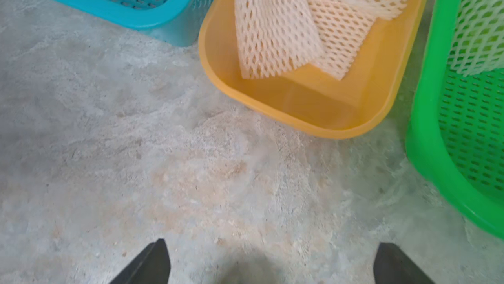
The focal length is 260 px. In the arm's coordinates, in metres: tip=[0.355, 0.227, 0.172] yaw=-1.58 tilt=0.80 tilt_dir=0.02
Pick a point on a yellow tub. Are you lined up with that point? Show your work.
Yellow tub: pixel (312, 128)
Going straight down, the gripper lands at: (276, 223)
Error right in the image ≈ 0.027 m
Error up in the image ≈ 0.065 m
Image right, in the arm's axes = (cos(yaw), sin(yaw)) = (cos(-1.58), sin(-1.58)) = (-0.009, -1.000)
Image up, in the arm's axes = (-sin(yaw), cos(yaw)) = (1.000, -0.009)
Move = error right × image right + error up × image up = 0.027 × (-0.009, -1.000) + 0.065 × (1.000, -0.009) = (0.065, -0.028) m
New position = tip + move = (0.355, 0.227) + (0.065, -0.028) = (0.420, 0.199) m
Distance to move = √(0.065² + (-0.028)²) = 0.071 m
Lined up (within 0.02 m)? 0.071 ≥ 0.02, so no
